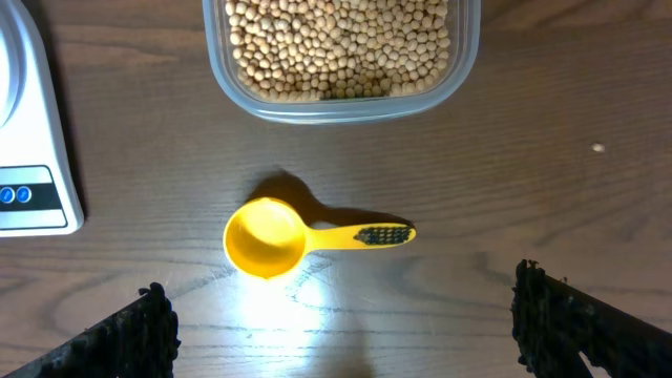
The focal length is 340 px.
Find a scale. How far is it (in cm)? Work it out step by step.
Pixel: (40, 209)
Endpoints: (41, 234), (42, 42)
Size in pixels = √((42 - 41)² + (234 - 42)²) = 192 px
Physical size ≈ 15.6 cm
Distance from the camera = focal length · physical size / size in pixels = 340 · 15.6 / 192 = 27.6 cm
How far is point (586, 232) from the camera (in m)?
0.291
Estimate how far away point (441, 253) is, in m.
0.299
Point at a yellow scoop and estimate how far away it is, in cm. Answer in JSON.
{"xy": [269, 239], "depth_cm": 28.7}
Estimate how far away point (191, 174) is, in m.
0.291
